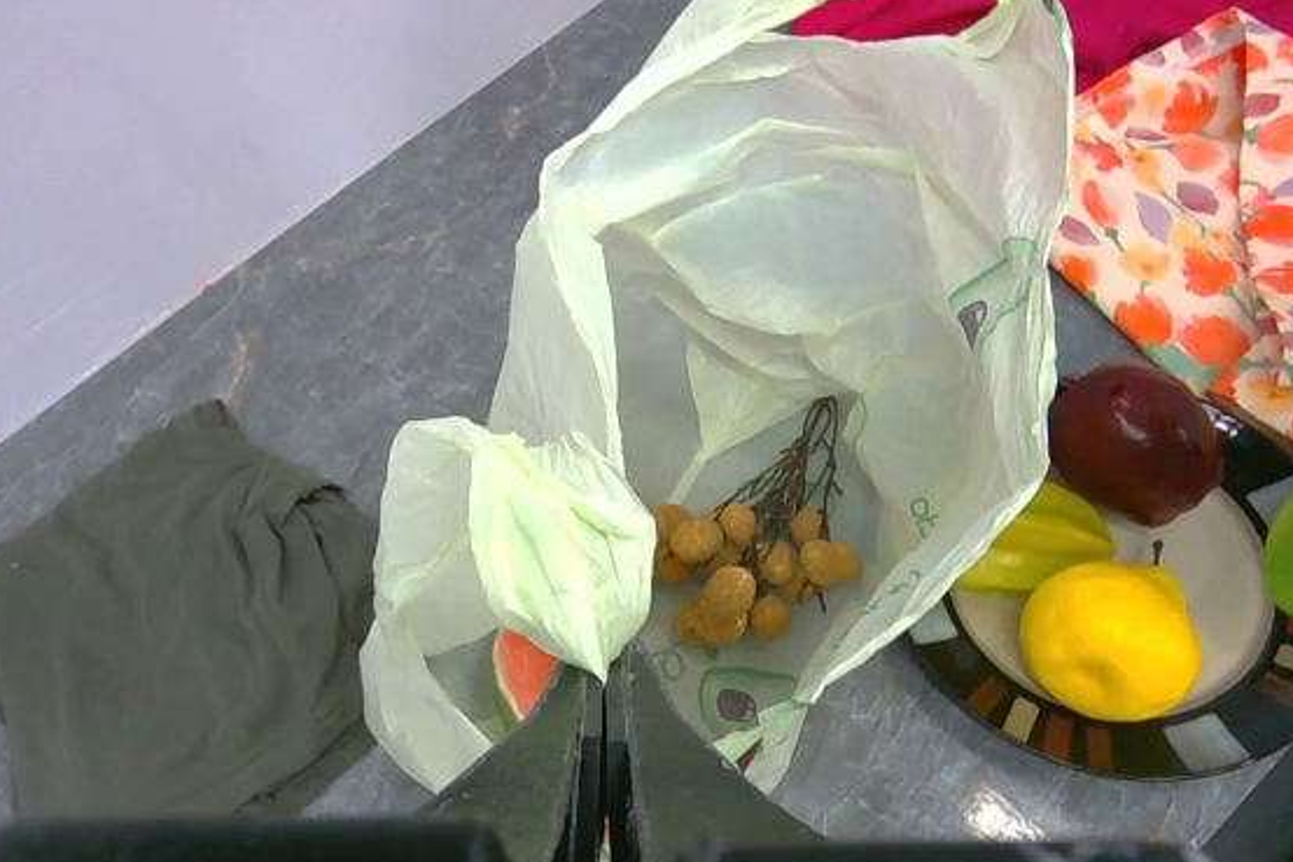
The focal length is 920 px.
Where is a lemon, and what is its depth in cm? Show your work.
Pixel: (1112, 638)
Endpoints: (1110, 561), (1110, 720)
Apparent size = 720 - 561 = 159 px
Real size ≈ 7.4 cm
Distance = focal length * real size / apparent size = 920 * 7.4 / 159 = 42.8 cm
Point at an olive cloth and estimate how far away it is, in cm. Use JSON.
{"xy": [162, 613], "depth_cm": 53.6}
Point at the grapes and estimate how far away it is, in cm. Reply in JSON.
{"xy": [757, 557], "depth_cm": 48.6}
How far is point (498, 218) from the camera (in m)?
0.666
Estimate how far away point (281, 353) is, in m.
0.644
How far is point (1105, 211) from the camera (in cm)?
56.6
